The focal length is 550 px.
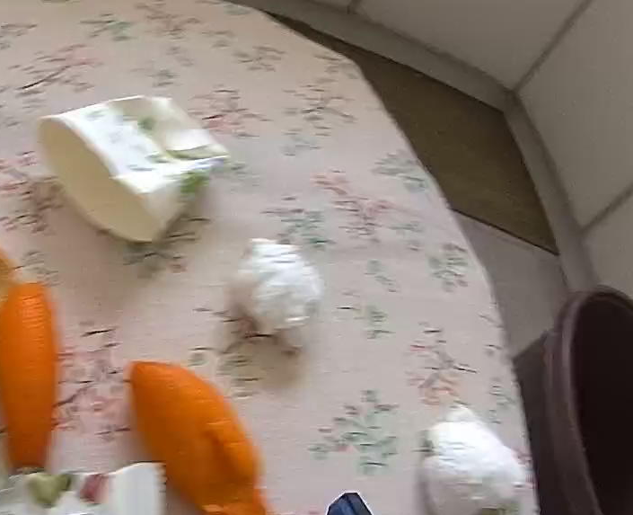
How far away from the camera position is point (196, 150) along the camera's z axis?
11.76 inches

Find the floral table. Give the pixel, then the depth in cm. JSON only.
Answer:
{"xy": [5, 67], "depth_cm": 31.9}

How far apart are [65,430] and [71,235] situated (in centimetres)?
10.6

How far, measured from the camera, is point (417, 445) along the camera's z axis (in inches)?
11.49

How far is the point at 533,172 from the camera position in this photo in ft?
3.592

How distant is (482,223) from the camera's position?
919 millimetres

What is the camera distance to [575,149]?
3.139ft

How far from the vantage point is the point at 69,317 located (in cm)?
24.1

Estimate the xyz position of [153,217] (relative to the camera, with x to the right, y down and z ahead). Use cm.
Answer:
(-7.5, -2.0, 25.4)

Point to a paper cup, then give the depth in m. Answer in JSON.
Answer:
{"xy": [127, 175], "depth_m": 0.252}

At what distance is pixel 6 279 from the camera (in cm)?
22.4

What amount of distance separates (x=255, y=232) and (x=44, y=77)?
177 millimetres

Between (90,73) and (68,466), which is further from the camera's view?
(90,73)

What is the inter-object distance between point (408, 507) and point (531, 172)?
3.229ft

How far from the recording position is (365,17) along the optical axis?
999 mm

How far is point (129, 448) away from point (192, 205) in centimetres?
14.4

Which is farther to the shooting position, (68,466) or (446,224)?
(446,224)

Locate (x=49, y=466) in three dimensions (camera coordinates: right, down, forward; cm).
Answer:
(-10.9, 8.6, 19.8)

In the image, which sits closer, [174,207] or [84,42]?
[174,207]
